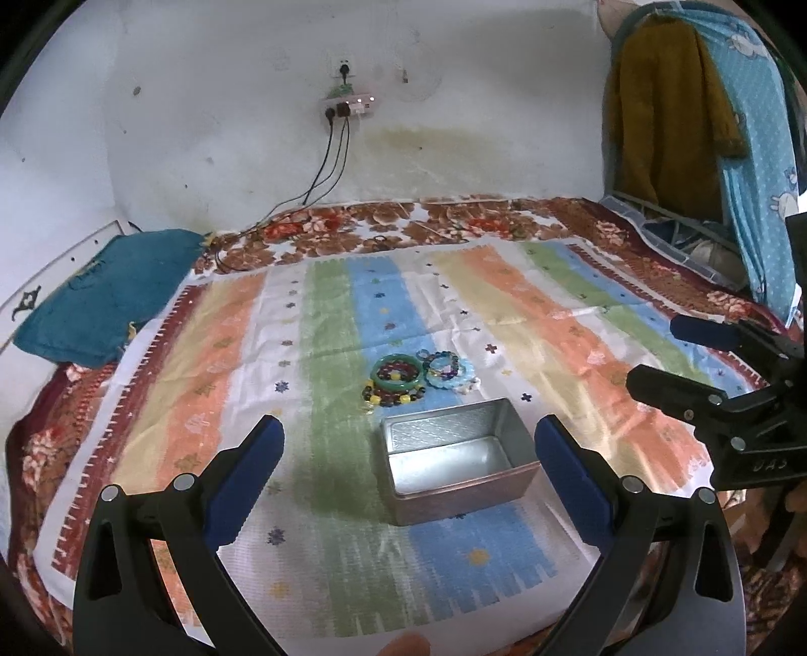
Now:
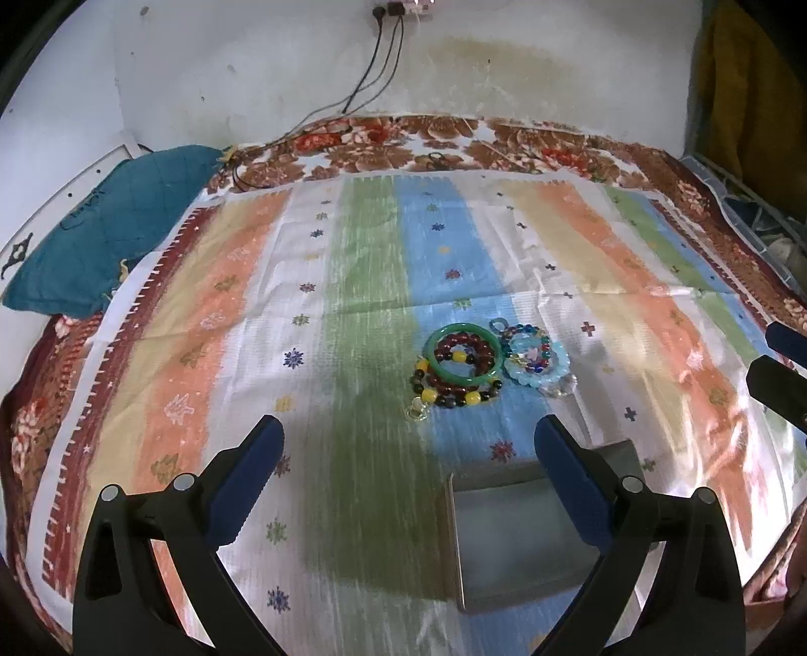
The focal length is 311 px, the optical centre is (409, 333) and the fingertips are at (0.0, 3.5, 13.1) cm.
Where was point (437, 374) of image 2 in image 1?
[380, 387]
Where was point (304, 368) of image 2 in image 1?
[289, 392]
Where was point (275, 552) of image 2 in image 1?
[273, 501]
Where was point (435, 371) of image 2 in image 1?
[378, 385]
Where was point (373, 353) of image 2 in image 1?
[336, 380]
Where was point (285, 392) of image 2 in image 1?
[276, 407]
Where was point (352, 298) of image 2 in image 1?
[319, 347]
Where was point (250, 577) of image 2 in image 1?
[254, 525]
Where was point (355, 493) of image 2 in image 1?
[328, 462]
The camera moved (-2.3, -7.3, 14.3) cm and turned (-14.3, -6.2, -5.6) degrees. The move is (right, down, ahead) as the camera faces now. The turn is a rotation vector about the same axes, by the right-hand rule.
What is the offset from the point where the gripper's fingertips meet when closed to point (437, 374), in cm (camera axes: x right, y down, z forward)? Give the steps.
Same point in image 1: (380, 387)
Lens distortion: small
Without the rotation = (380, 387) rotated by (14.3, 6.2, 5.6) degrees = (413, 307)
Parallax in y = 307 - 374 = -67 px
Pixels from centre = 307 - 333 = -26 px
Depth = (focal length * move down - pixels from centre * move ahead) / parallax = (311 * (-7.3) - (-26) * 14.3) / (-67) = (-2270.3 - (-371.8)) / (-67) = -1898.5 / (-67) = 28.3 cm
Right of the camera = (x - centre x) * depth / focal length = (437 - 409) * 28.3 / 311 = 2.5 cm
Down from the camera = (y - centre y) * depth / focal length = (374 - 333) * 28.3 / 311 = 3.7 cm
Offset = (right, down, depth) - fingertips = (2.5, 3.7, 28.3) - (0.0, 3.5, 13.1) = (2.5, 0.2, 15.2) cm
Would the fingertips close on that exact spot? no
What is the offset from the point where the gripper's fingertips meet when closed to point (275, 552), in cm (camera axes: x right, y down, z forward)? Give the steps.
Same point in image 1: (273, 501)
Lens distortion: too large to triangulate
Depth ~ 17.5 cm
Right of the camera ~ -10.1 cm
Down from the camera ~ 16.5 cm
Offset = (right, down, depth) - fingertips = (-10.1, 16.5, 17.5) - (0.0, 3.5, 13.1) = (-10.1, 13.0, 4.4) cm
Would the fingertips close on that exact spot? no
